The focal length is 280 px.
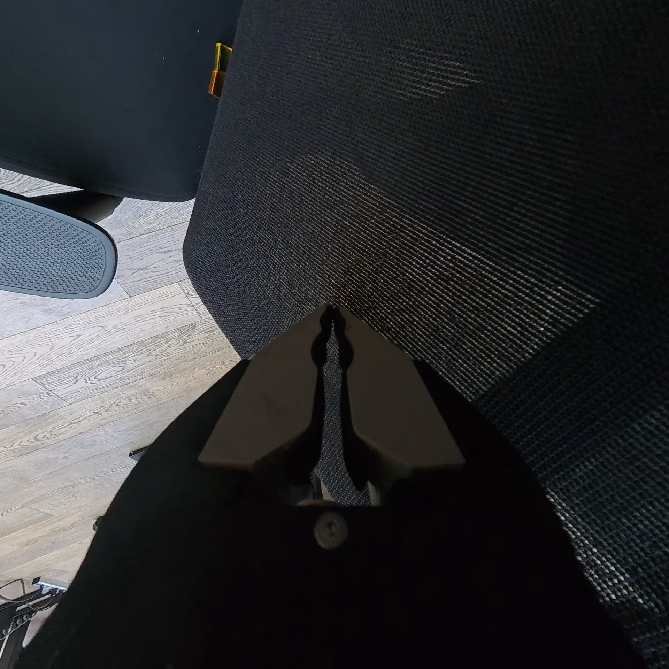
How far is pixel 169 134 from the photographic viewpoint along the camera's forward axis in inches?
14.41

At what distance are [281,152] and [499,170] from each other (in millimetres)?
129

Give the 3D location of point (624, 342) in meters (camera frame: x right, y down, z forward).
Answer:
(0.084, 0.002, 0.082)

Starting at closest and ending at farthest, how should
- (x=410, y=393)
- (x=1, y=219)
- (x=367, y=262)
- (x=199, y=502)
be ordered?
(x=199, y=502), (x=410, y=393), (x=367, y=262), (x=1, y=219)

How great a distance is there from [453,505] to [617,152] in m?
0.113

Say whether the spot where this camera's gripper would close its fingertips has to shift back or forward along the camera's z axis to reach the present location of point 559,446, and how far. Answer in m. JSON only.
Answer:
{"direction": "back", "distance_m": 0.061}

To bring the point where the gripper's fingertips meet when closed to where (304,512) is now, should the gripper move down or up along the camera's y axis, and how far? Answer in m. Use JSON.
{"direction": "down", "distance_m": 0.048}

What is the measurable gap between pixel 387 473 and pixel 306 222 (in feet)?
0.459

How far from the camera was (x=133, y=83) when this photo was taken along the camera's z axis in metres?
0.327

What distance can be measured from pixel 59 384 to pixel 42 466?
0.532m

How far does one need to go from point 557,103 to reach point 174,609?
163mm

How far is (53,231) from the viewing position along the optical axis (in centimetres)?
26.1

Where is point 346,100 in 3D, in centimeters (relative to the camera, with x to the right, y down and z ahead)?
(0.6, -12.0, 14.4)

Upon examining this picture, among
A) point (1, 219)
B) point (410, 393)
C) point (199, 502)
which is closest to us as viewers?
point (199, 502)

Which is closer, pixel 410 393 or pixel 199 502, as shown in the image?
pixel 199 502

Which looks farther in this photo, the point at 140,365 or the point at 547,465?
the point at 140,365

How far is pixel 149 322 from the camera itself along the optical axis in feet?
3.223

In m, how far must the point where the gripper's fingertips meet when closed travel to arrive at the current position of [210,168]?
0.179

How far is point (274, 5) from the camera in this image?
176 millimetres

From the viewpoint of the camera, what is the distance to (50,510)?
142.9 centimetres

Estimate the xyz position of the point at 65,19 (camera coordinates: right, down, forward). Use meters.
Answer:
(-0.270, -0.317, 0.282)

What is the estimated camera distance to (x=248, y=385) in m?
0.085

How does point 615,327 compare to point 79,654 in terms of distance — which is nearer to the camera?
point 79,654

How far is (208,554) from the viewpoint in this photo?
0.047 metres

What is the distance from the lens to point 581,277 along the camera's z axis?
9.0cm

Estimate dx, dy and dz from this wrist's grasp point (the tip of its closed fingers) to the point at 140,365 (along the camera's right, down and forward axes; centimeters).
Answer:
(-74.1, 13.3, 92.1)

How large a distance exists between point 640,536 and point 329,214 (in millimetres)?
166
